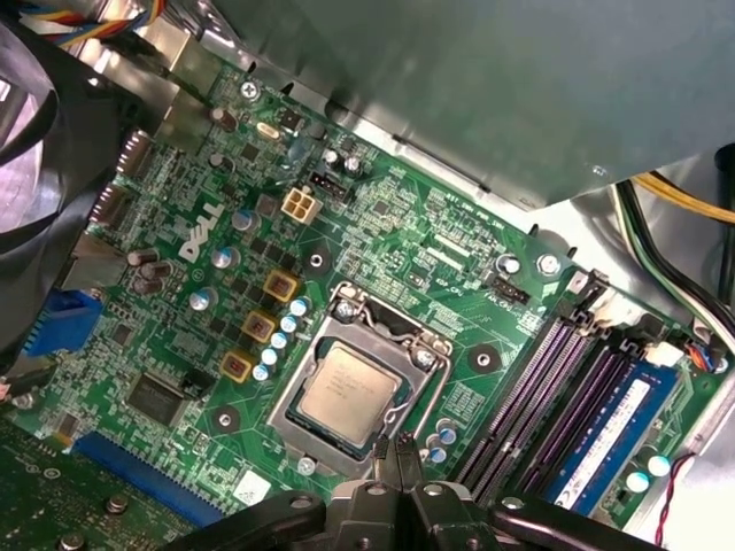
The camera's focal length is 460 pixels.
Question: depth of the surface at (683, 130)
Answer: 2.8 inches from the camera.

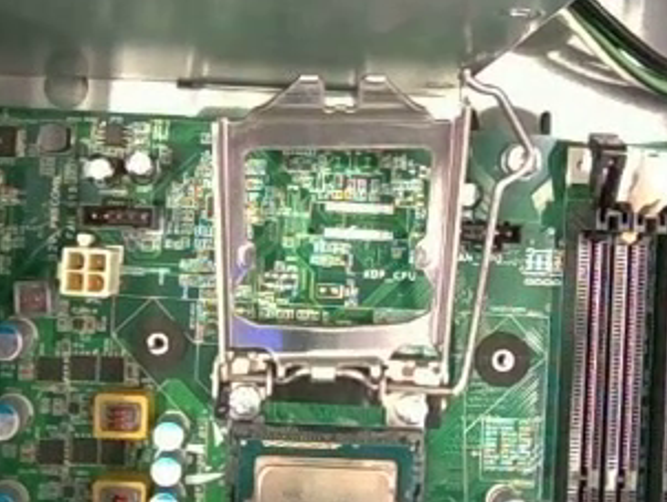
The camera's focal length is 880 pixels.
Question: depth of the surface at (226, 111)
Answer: 7.3 inches from the camera.

